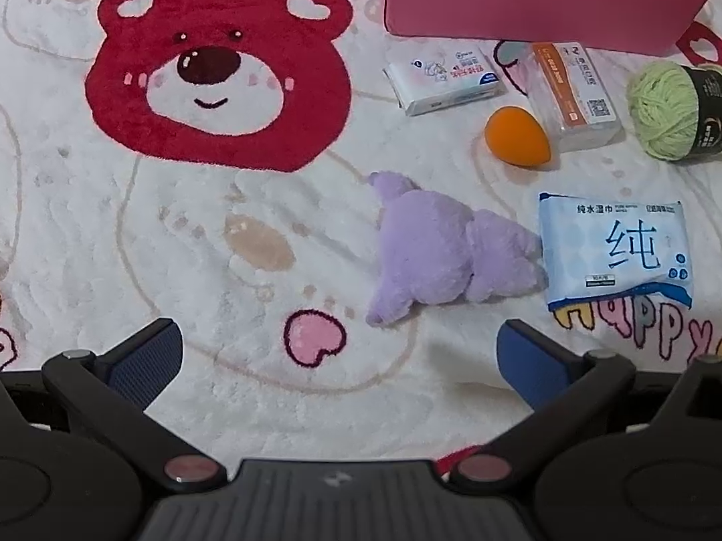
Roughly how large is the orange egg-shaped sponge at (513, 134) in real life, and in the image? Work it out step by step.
Real span ~ 4.9 cm
Edge pixels: (500, 108), (531, 169)
Span in the image = sqrt((531 - 500)**2 + (169 - 108)**2) = 68 px
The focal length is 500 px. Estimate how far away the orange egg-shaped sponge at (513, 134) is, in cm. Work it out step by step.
Depth = focal length * real span / span in the image = 500 * 4.9 / 68 = 36.0 cm
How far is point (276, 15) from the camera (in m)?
0.418
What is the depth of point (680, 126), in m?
0.317
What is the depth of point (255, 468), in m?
0.060
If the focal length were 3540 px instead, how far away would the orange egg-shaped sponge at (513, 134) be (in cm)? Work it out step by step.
Depth = focal length * real span / span in the image = 3540 * 4.9 / 68 = 255.1 cm
